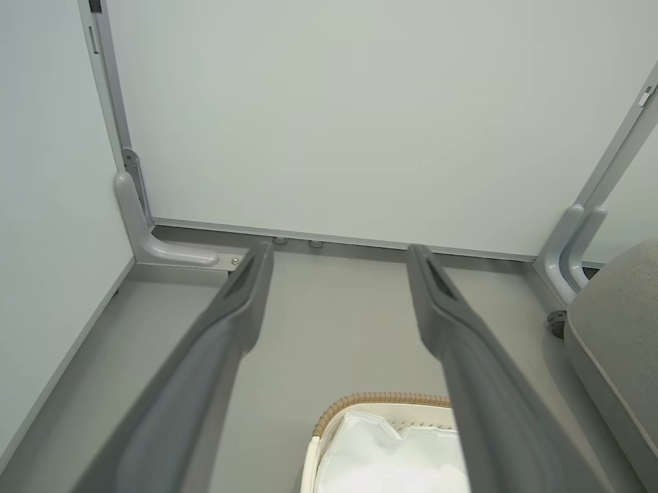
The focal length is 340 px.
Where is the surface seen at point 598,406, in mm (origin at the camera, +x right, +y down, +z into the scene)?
(487, 289, 561)

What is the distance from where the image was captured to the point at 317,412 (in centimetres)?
55.5

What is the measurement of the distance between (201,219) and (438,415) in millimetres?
647

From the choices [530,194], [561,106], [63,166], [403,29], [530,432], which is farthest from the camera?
[530,194]

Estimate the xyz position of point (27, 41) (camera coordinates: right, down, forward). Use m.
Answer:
(-0.337, -0.230, 0.358)

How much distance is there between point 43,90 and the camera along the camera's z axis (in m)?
0.393

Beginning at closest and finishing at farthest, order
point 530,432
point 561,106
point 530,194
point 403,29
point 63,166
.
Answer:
point 530,432
point 63,166
point 403,29
point 561,106
point 530,194

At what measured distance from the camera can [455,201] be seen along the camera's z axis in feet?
2.521

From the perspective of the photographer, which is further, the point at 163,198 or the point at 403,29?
the point at 163,198

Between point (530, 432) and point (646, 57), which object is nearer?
point (530, 432)

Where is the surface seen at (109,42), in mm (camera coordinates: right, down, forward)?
(-383, -358, 573)

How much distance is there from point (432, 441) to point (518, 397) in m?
0.471

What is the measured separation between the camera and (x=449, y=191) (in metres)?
0.754

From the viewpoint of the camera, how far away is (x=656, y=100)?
638 mm

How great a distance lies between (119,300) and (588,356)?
92.4 cm

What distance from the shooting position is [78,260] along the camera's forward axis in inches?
19.50

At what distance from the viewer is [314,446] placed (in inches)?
14.18

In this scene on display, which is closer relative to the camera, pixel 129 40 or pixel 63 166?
pixel 63 166

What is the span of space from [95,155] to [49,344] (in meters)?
0.289

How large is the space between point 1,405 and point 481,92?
872 millimetres

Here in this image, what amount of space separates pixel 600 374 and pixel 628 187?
0.479 meters

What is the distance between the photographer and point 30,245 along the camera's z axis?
394mm

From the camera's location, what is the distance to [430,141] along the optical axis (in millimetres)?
687
